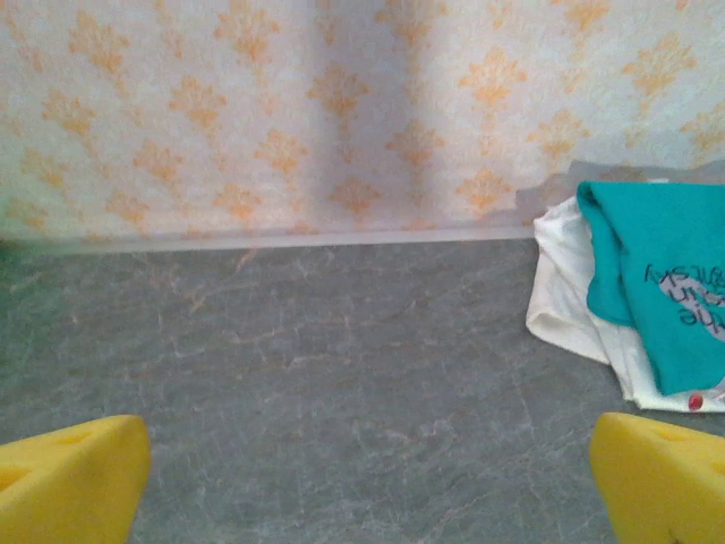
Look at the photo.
Query: quick check: the teal shirt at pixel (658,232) left or right of the tool tip
Options: left | right
Result: right
